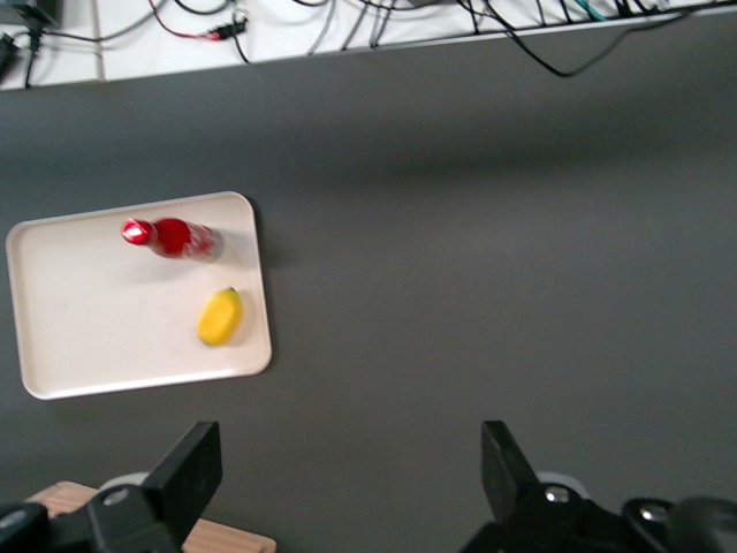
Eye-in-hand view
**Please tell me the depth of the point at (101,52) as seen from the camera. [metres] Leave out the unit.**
0.667

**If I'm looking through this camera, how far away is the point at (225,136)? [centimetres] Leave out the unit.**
65.6

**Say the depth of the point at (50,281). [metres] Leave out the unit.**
0.662

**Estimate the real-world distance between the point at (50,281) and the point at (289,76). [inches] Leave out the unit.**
18.6

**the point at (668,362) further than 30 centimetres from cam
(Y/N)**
Y

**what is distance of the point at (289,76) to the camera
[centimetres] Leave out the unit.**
65.5

